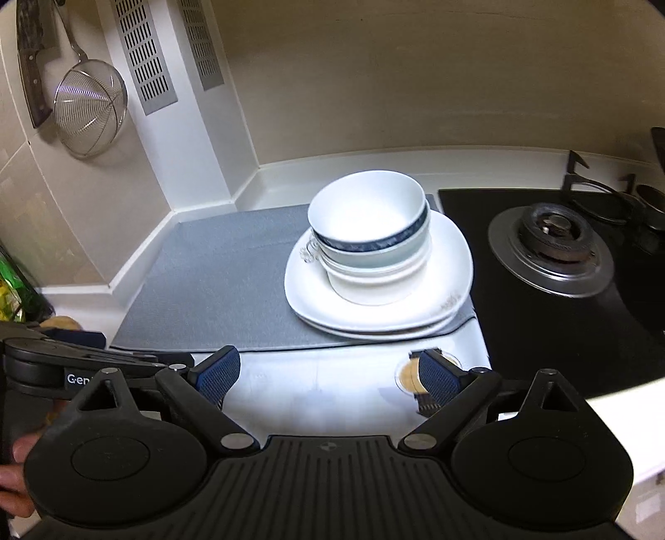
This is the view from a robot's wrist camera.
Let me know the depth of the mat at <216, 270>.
17.3 inches
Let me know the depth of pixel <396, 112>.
21.8 inches
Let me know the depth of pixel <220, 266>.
17.5 inches
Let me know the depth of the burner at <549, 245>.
12.8 inches
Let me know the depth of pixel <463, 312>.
12.4 inches
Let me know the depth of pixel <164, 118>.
18.6 inches
